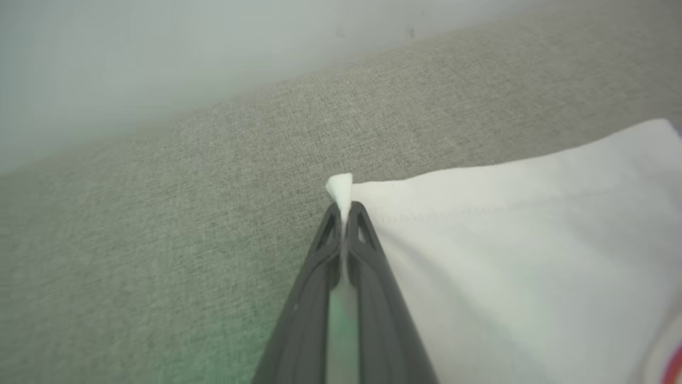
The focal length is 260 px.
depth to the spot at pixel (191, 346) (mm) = 83
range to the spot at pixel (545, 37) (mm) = 151
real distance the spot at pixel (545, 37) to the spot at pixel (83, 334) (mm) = 267
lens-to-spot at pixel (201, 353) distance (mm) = 82
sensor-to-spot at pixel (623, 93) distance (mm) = 126
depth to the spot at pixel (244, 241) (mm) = 98
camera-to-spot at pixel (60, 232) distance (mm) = 102
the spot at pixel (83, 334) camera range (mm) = 85
